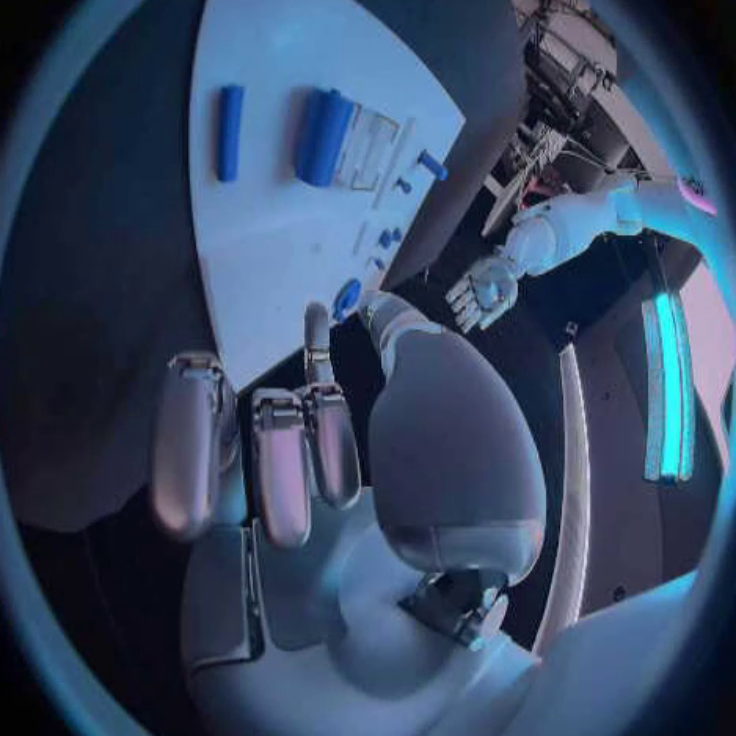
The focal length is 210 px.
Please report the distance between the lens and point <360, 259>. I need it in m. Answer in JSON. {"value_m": 0.328}
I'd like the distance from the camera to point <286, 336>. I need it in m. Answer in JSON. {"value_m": 0.311}
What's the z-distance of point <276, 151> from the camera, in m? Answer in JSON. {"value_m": 0.115}
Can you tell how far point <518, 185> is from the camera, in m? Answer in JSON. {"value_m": 1.005}
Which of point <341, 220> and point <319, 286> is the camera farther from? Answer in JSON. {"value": "point <319, 286>"}
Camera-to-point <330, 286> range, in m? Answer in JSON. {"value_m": 0.316}
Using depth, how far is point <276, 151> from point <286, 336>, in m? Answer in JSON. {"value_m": 0.224}
